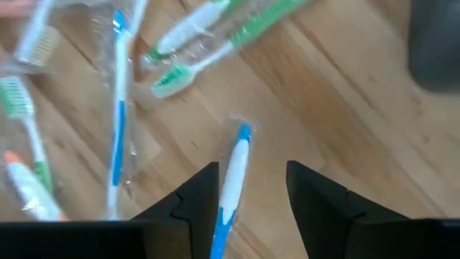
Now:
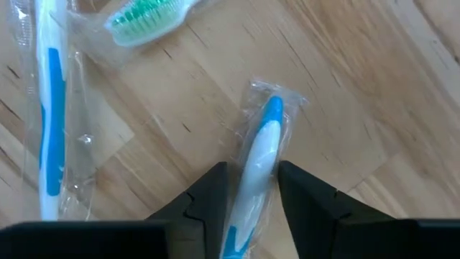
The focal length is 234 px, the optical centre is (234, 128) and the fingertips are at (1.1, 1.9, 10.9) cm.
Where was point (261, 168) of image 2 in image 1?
[237, 168]
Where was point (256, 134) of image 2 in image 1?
[233, 148]
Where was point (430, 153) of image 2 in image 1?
[351, 157]
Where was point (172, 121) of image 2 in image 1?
[185, 140]
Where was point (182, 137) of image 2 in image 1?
[191, 150]
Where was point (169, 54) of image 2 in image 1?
[185, 100]
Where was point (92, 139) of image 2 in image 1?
[136, 152]
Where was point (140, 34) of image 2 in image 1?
[168, 91]
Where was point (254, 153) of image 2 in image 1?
[232, 159]
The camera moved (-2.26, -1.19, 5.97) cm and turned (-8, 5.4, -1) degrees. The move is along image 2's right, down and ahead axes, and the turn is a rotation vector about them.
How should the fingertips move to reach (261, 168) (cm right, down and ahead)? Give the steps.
Match in image 1: (237, 168)
Lens distortion: small
Corrected for the turn = (237, 168) rotated by (8, -5.4, 1) degrees = (215, 135)
Disparity in x = 215 − 261 = -46 px
Pixels from centre = 215 − 234 = -19 px
Depth = (focal length × move right − pixels from centre × move ahead) ÷ disparity = (234 × (-2.26) − (-19) × 5.97) ÷ (-46) = (-528.84 − (-113.43)) ÷ (-46) = -415.41 ÷ (-46) = 9.0 cm
Right of the camera = (x − centre x) × depth ÷ focal length = (261 − 234) × 9.0 ÷ 234 = 1.0 cm
Down from the camera = (y − centre y) × depth ÷ focal length = (168 − 128) × 9.0 ÷ 234 = 1.5 cm
Offset = (right, down, depth) − fingertips = (1.0, 1.5, 9.0) − (1.1, 1.9, 10.9) = (-0.1, -0.4, -1.9) cm
Would closing now pinch that exact spot? yes
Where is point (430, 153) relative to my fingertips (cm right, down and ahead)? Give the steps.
Match in image 1: (351, 157)
Lens distortion: small
Corrected for the turn = (351, 157) rotated by (8, -5.4, 1) degrees = (324, 125)
Disparity in x = 324 − 430 = -106 px
Pixels from centre = 324 − 234 = 90 px
Depth = (focal length × move right − pixels from centre × move ahead) ÷ disparity = (234 × (-2.26) − 90 × 5.97) ÷ (-106) = (-528.84 − 537.3) ÷ (-106) = -1066.14 ÷ (-106) = 10.1 cm
Right of the camera = (x − centre x) × depth ÷ focal length = (430 − 234) × 10.1 ÷ 234 = 8.5 cm
Down from the camera = (y − centre y) × depth ÷ focal length = (153 − 128) × 10.1 ÷ 234 = 1.1 cm
Offset = (right, down, depth) − fingertips = (8.5, 1.1, 10.1) − (1.1, 1.9, 10.9) = (7.4, -0.8, -0.8) cm
Would closing now pinch that exact spot? no
